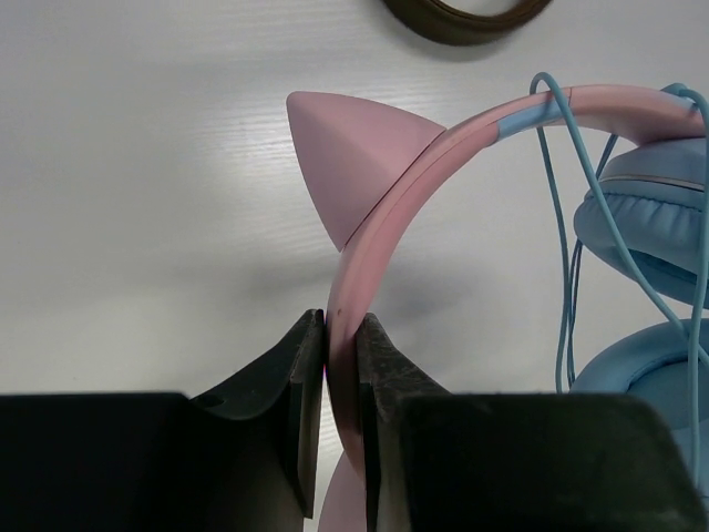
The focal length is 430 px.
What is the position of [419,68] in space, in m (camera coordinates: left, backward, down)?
(-0.043, -0.298, -0.141)

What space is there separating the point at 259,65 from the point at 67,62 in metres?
0.104

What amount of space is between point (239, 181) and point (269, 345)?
0.103 m

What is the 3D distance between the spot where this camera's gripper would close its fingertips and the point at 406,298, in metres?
0.154

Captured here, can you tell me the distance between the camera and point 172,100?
252 millimetres

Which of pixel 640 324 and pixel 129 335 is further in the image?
pixel 640 324

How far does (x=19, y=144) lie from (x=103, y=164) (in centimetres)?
4.1

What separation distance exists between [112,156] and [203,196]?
53mm

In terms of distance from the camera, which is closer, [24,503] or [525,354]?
[24,503]

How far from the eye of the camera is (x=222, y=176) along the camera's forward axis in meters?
0.261

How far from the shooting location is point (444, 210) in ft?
1.002

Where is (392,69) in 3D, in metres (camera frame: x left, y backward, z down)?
(-0.024, -0.292, -0.137)

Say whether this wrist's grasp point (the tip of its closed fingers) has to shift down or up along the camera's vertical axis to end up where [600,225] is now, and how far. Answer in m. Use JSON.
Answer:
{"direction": "up", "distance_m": 0.032}

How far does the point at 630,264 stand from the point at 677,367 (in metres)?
0.063

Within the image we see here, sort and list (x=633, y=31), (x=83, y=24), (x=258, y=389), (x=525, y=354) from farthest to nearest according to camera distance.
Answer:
(x=633, y=31) → (x=525, y=354) → (x=83, y=24) → (x=258, y=389)

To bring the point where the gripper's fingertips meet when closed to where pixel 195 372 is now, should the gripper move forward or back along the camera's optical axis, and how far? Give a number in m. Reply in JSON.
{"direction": "forward", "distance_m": 0.109}

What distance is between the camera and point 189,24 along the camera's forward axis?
253 mm

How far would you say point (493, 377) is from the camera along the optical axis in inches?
12.61

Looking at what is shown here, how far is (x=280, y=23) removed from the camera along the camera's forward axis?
0.269 metres

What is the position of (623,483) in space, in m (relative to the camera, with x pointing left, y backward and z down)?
(-0.018, -0.030, 0.015)

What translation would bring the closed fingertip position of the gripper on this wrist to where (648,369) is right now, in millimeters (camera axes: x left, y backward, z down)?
(-125, -26, 24)

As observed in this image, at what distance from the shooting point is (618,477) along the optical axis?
1.17 inches

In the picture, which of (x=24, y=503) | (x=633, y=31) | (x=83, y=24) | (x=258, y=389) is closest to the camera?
(x=24, y=503)

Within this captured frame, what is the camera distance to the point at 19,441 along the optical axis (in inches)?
1.25

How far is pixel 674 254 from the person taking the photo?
0.425 feet

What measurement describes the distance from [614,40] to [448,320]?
0.268 m

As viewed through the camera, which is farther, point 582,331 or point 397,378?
point 582,331
